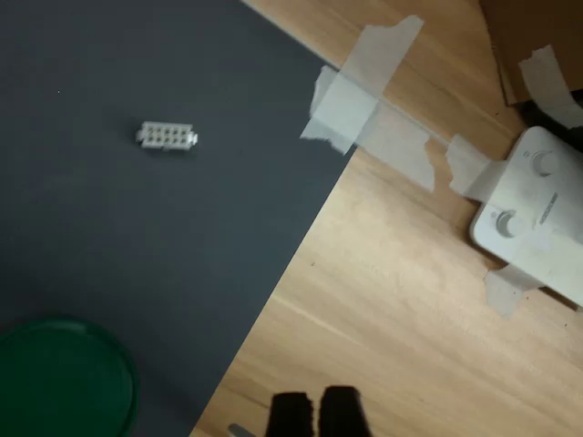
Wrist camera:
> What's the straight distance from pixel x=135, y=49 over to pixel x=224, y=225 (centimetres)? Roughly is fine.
approximately 11 centimetres
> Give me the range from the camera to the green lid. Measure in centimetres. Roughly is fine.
approximately 30 centimetres
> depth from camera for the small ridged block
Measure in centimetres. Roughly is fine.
approximately 29 centimetres
